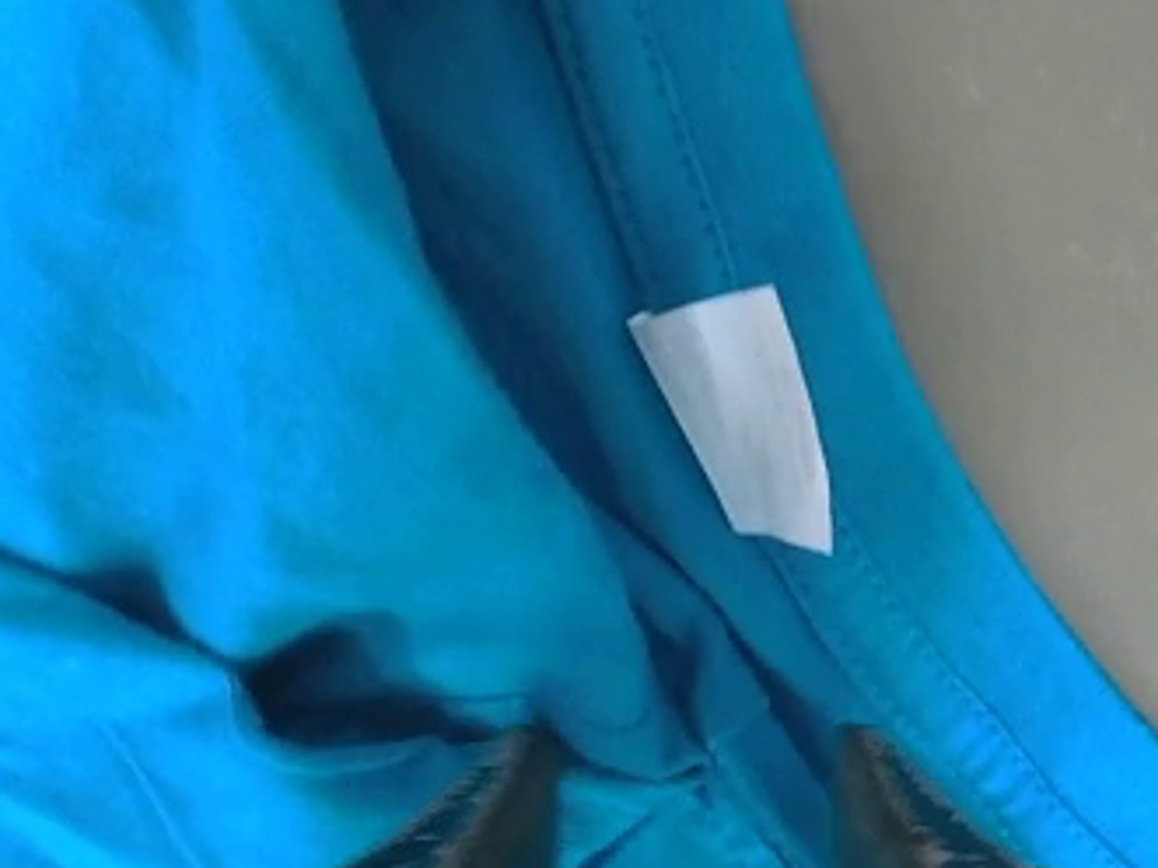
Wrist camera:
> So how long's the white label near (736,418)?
1.0 in
